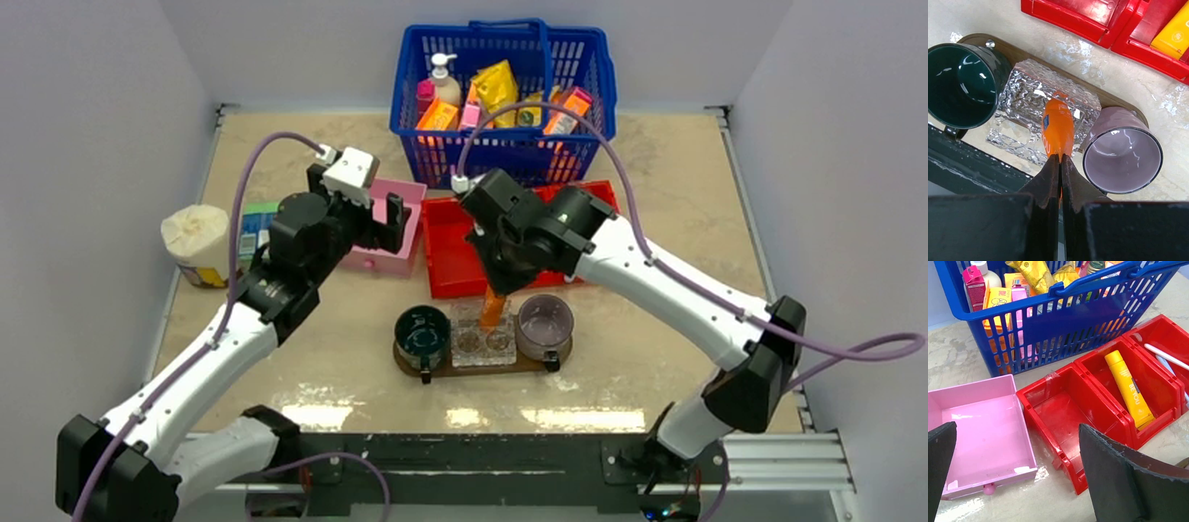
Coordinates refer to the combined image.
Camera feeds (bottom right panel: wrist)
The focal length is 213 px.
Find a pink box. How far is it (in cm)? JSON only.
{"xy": [981, 440], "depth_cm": 38.1}
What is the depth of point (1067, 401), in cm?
42.3
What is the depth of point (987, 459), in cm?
36.6
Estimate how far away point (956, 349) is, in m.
0.491
